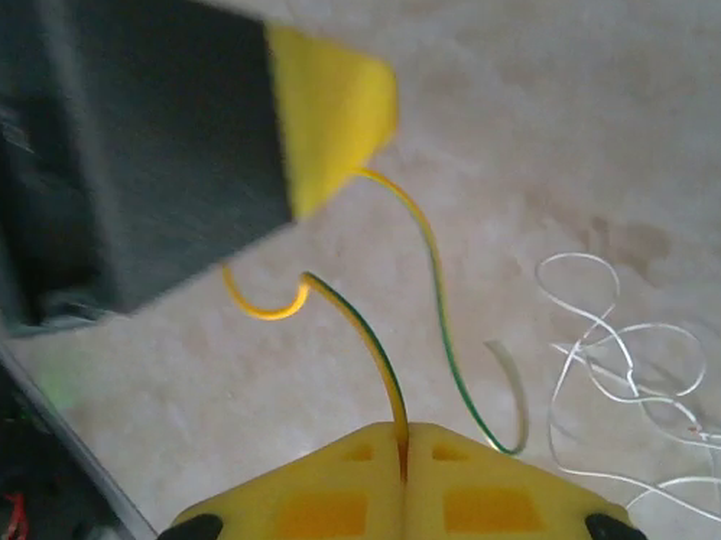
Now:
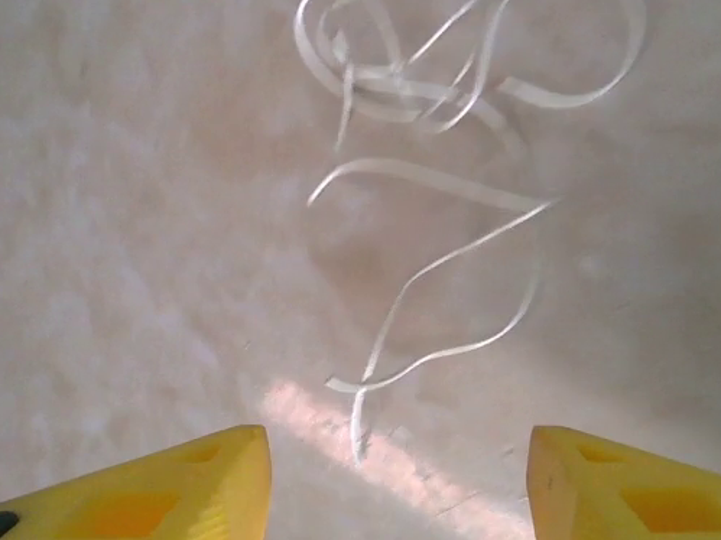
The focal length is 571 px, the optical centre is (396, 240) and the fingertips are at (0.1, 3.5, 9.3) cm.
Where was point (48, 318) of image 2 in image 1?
[277, 442]
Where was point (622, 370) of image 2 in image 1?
out of view
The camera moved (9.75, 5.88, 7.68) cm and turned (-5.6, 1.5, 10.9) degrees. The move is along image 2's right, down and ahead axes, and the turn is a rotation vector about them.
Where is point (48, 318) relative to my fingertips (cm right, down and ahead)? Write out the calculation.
Match in image 1: (277, 442)
Lens distortion: small
Without the rotation = (277, 442) rotated by (5.6, -1.5, -10.9) degrees = (300, 402)
Parallax in x = 300 - 48 = 252 px
Pixels from centre = 300 - 396 = -96 px
Depth = (focal length * move right - pixels from centre * move ahead) / parallax = (571 * 9.75 - (-96) * 7.68) / 252 = (5567.25 - (-737.28)) / 252 = 6304.53 / 252 = 25.0 cm
Right of the camera ~ -15.4 cm
Down from the camera ~ 3.5 cm
Offset = (right, down, depth) - fingertips = (-15.4, 3.5, 25.0) - (0.1, 3.5, 9.3) = (-15.5, 0.0, 15.7) cm
If I closed now, would that point be between the fingertips? no
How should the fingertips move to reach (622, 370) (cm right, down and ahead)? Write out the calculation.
Match in image 1: out of view, so can't triangulate
Estimated depth ~ 16.2 cm
Right of the camera = (x - centre x) * depth / focal length = (622 - 396) * 16.2 / 571 = 6.4 cm
Down from the camera = (y - centre y) * depth / focal length = (370 - 240) * 16.2 / 571 = 3.7 cm
Offset = (right, down, depth) - fingertips = (6.4, 3.7, 16.2) - (0.1, 3.5, 9.3) = (6.3, 0.2, 6.9) cm
If I closed now, would that point be between the fingertips? no
